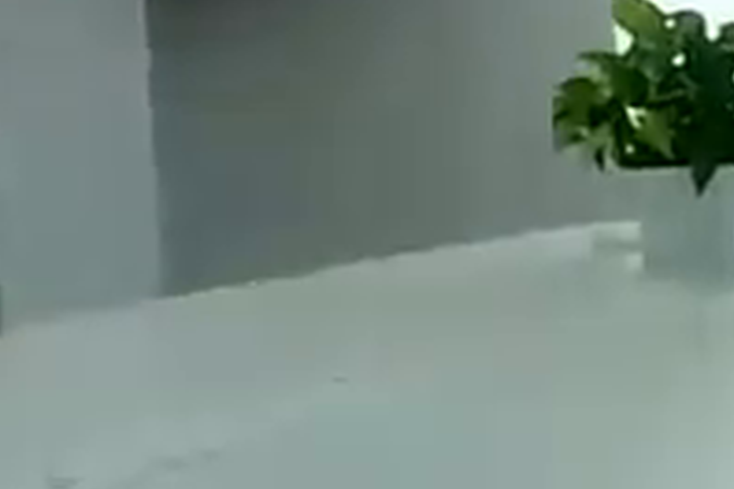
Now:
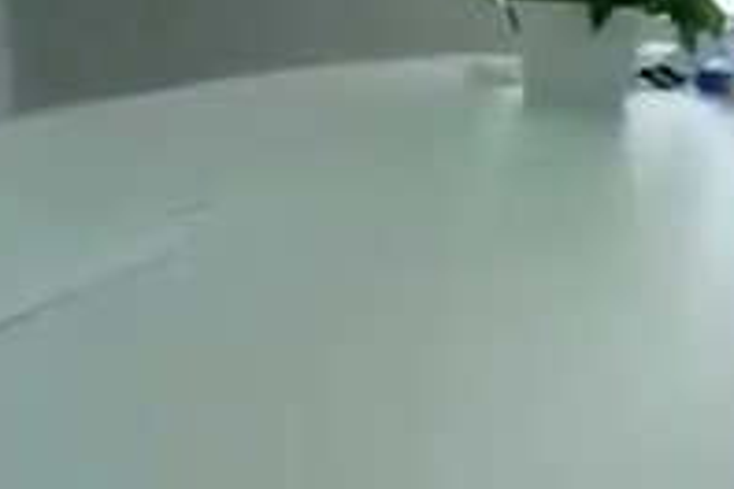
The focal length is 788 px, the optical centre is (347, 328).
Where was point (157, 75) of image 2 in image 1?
[306, 254]
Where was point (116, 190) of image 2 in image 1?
[262, 365]
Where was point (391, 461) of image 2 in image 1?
out of view
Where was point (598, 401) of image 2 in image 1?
out of view
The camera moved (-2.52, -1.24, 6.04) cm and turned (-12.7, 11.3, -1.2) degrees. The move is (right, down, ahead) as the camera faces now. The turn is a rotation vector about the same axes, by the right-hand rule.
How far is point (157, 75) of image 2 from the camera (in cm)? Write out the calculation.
Same point in image 1: (306, 254)
Lens distortion: too large to triangulate
Depth by eye ≈ 308.3 cm
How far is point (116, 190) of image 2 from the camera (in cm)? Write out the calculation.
Same point in image 1: (262, 365)
Lens distortion: too large to triangulate
Depth by eye ≈ 45.7 cm
